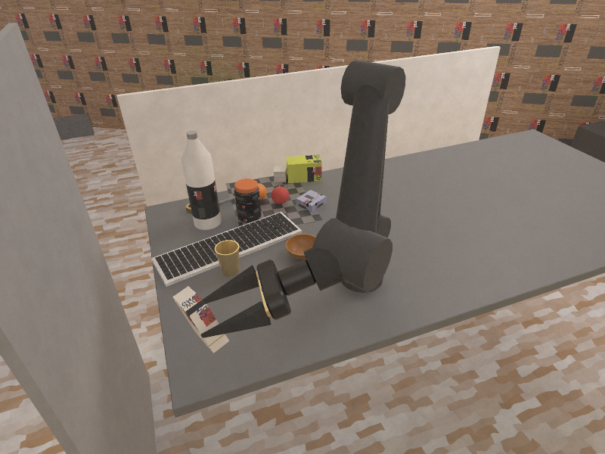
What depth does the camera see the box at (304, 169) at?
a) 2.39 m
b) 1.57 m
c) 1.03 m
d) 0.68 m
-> b
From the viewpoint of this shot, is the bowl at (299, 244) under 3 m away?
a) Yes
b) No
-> a
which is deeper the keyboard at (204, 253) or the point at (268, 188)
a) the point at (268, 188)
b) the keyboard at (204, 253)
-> a
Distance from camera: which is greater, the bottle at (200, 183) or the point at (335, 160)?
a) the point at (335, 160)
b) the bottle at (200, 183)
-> a
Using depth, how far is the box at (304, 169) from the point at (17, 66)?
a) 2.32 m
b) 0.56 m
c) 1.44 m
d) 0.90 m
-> d
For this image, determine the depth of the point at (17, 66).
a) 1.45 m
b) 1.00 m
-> b
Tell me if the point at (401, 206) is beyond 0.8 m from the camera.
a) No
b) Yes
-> b
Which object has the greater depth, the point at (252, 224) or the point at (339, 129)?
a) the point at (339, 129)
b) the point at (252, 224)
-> a
